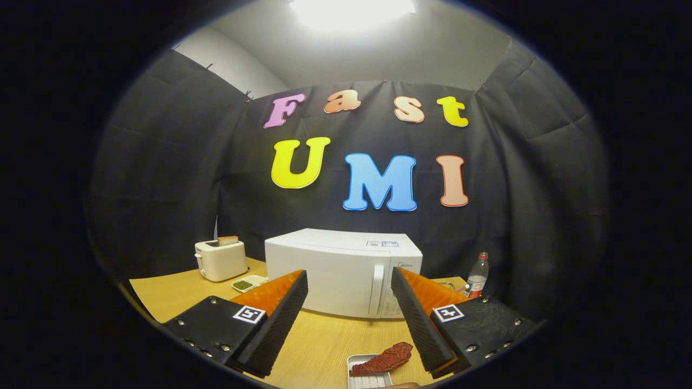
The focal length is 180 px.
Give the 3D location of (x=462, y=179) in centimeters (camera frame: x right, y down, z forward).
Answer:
(55.8, -12.9, 76.0)

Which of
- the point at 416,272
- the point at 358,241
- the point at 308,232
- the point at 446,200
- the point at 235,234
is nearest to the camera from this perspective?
the point at 416,272

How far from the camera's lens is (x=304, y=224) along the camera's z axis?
32.09 inches

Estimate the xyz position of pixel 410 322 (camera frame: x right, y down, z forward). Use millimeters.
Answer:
(38, 88, 83)

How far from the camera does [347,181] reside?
81.8 cm

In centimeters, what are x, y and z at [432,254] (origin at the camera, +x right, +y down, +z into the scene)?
(36.9, 27.8, 71.6)

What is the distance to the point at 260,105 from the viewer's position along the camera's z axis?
1000 millimetres

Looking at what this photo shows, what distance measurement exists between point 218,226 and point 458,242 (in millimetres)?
1361

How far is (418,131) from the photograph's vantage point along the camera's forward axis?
828mm

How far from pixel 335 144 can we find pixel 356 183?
0.854ft

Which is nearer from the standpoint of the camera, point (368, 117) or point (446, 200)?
point (446, 200)

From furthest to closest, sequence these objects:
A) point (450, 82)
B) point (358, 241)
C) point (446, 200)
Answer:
point (450, 82) → point (446, 200) → point (358, 241)

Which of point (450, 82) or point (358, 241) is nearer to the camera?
point (358, 241)

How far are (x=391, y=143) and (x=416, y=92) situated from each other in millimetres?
530

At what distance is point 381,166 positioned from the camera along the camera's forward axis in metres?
0.813

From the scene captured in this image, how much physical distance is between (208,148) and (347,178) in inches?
35.65

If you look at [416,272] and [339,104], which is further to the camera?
[339,104]

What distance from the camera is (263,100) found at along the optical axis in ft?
3.313

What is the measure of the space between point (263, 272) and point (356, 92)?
1.265 meters

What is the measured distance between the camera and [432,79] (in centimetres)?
158.7

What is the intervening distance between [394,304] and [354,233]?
1.123ft

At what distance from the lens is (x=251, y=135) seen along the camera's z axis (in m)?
0.941

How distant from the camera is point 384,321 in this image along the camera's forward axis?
34.9cm
